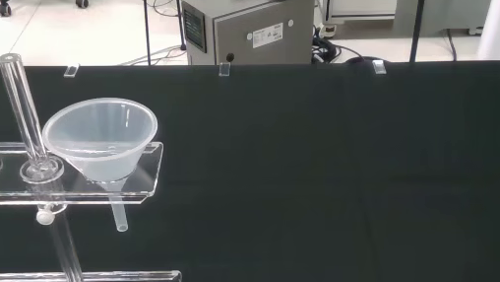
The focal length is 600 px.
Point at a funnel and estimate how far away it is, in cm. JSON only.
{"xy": [100, 140], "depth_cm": 51.7}
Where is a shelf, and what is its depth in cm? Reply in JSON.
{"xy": [1, 185], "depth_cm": 49.9}
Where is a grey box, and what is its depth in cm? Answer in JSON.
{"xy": [242, 26], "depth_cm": 177.4}
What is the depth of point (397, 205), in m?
0.77
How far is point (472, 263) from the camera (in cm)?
69.3
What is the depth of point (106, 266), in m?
0.69
